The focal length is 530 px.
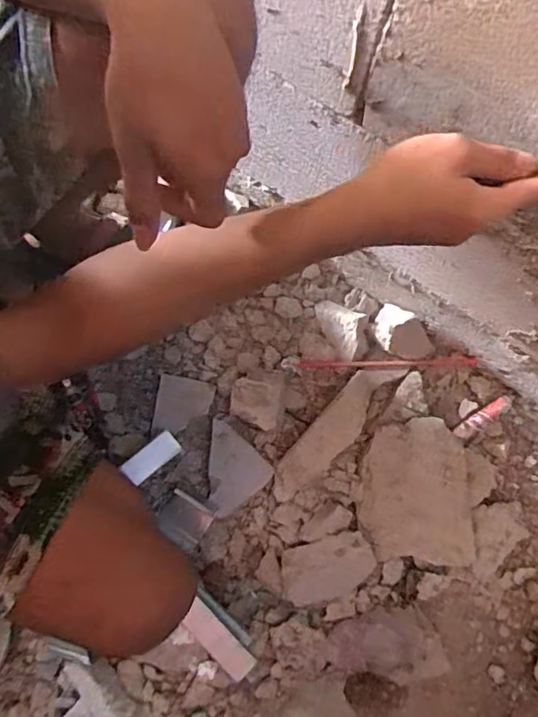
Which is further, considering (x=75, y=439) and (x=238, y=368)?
(x=238, y=368)

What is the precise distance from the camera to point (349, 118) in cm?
47.7

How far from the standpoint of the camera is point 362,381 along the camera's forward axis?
2.429 ft

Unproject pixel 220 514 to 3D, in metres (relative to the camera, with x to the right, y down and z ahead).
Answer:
(-0.067, 0.214, 0.725)

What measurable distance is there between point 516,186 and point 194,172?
19.9 centimetres

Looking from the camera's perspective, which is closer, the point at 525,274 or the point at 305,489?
the point at 525,274

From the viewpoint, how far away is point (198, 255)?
363mm

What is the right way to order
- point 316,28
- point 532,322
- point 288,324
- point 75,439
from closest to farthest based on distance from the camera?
point 316,28 → point 75,439 → point 532,322 → point 288,324

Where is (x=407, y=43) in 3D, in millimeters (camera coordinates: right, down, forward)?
(98, -223, 374)

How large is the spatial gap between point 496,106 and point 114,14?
266 mm

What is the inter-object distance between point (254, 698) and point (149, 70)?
0.752 m

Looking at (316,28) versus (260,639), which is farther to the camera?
(260,639)

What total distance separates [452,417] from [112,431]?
49.6 centimetres

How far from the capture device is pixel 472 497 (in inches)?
29.42

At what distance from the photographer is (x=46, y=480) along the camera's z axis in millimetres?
429

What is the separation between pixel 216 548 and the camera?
73.5 centimetres

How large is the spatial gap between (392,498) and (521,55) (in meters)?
0.551

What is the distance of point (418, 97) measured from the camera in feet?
1.347

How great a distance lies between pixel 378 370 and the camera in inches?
30.07

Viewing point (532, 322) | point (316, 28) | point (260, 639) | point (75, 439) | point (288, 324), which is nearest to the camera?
point (316, 28)

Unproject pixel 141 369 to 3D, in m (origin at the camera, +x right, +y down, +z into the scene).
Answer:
(-0.186, 0.017, 0.771)

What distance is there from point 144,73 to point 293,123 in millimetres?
302

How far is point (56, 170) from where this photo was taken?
0.416 m
